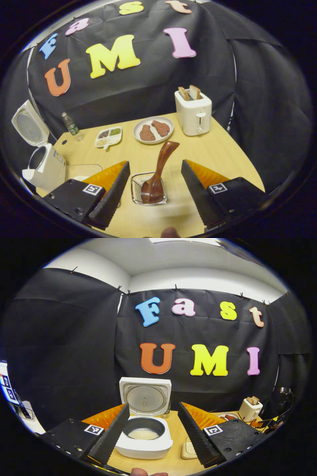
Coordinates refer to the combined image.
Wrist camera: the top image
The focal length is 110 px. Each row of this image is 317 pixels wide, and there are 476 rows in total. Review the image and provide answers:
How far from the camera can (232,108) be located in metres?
0.802

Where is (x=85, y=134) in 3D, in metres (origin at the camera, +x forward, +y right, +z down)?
(0.602, -0.503, 0.119)

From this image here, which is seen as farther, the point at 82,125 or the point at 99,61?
the point at 82,125

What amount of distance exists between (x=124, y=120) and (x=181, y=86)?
0.487m

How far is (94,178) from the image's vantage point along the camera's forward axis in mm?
81

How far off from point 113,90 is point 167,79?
14.37 inches

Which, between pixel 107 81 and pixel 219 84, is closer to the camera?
pixel 107 81

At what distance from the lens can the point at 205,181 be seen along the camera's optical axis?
0.079 meters

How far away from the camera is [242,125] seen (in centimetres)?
69.9

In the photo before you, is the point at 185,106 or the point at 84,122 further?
the point at 84,122

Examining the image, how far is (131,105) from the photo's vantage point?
0.709 m

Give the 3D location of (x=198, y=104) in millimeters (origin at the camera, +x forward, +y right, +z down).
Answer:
(362, 144, -60)

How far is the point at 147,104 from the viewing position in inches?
28.35

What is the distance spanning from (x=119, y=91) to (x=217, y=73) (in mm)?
732

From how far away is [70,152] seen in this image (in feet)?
1.432

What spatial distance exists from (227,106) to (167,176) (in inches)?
33.24

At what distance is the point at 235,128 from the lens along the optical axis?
81.0 cm
